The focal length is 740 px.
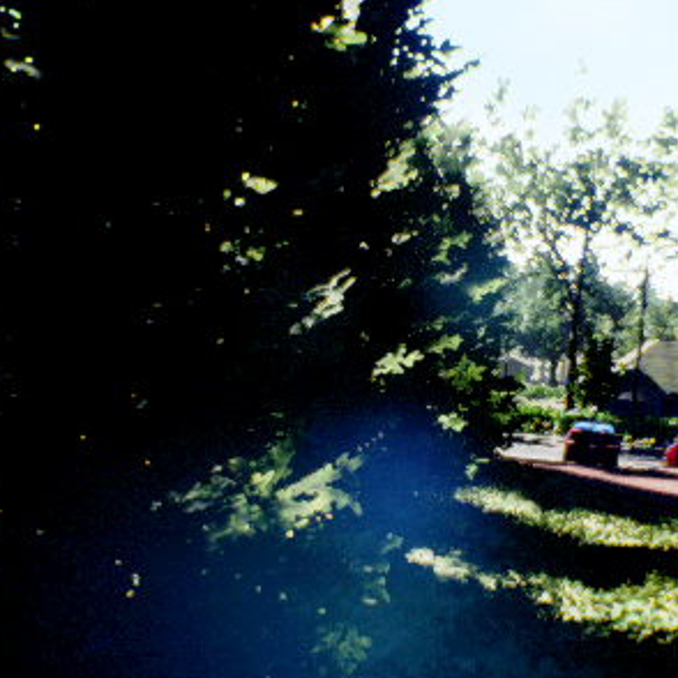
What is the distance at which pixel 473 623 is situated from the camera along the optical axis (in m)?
9.88

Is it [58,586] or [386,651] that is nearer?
[58,586]

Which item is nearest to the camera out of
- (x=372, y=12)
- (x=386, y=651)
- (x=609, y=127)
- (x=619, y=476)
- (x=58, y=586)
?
(x=58, y=586)

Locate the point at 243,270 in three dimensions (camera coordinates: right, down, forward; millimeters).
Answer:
(-665, -485, 5693)

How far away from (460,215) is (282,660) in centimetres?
1771

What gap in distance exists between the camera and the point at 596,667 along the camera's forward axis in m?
7.97

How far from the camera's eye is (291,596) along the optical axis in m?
5.38

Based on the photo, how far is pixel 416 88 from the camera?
11.2 meters

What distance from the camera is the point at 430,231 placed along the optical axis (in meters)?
17.1

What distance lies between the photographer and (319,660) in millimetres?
7090

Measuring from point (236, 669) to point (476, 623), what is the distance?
4.76 meters

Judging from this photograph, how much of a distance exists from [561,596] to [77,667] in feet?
24.2

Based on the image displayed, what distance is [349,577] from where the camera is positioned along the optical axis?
641 cm

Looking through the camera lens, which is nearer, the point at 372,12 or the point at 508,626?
the point at 508,626

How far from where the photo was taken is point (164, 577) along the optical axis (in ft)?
22.5

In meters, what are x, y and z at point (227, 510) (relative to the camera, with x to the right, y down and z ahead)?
(-1.02, 1.67, 7.20)

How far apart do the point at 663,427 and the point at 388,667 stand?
42.5 m

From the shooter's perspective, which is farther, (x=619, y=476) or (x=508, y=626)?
(x=619, y=476)

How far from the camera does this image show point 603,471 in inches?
800

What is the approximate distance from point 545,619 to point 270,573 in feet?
18.0

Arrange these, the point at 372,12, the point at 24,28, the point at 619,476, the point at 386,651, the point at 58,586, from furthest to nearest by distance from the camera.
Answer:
the point at 619,476 → the point at 372,12 → the point at 386,651 → the point at 58,586 → the point at 24,28

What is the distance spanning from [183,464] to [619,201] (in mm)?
47030

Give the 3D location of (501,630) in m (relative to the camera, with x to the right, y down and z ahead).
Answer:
(2.22, 3.94, 9.50)
